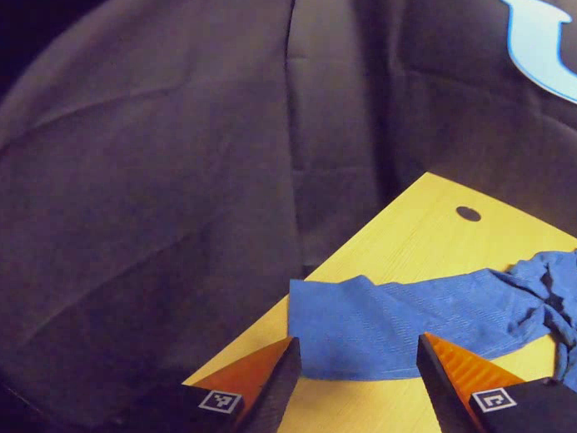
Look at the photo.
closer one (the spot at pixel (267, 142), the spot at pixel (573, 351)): The spot at pixel (573, 351)
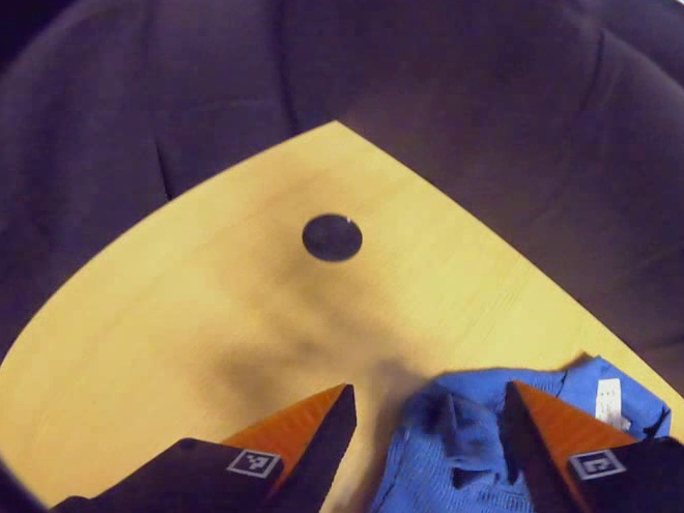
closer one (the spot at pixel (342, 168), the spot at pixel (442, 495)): The spot at pixel (442, 495)
